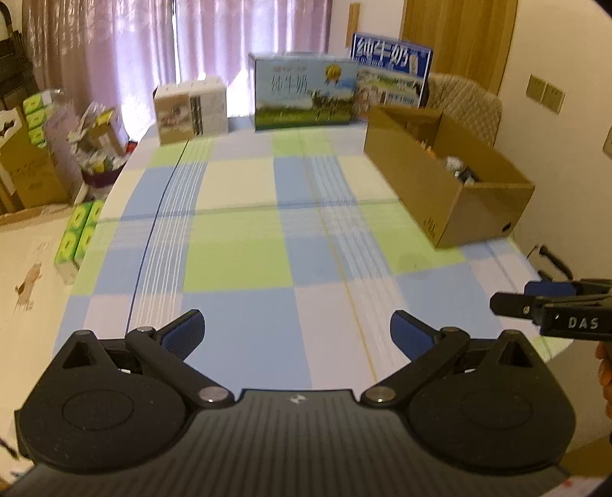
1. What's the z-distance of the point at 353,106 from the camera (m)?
0.779 m
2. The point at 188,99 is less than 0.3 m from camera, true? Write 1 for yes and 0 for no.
0
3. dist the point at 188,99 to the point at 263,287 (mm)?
506 mm
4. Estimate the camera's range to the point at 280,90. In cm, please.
64.3 cm
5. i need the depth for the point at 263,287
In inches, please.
14.7 in
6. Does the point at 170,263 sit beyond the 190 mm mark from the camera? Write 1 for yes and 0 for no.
1
